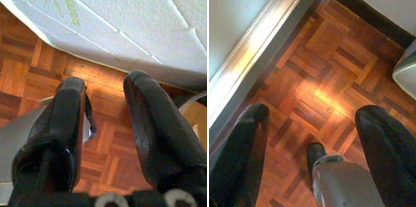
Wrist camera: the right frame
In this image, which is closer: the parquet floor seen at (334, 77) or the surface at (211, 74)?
the surface at (211, 74)
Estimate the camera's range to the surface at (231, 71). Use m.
0.472 m
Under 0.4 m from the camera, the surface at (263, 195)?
no
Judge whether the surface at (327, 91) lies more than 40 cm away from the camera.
yes
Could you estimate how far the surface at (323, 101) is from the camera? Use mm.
647 mm
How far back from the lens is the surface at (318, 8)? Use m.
0.632 m
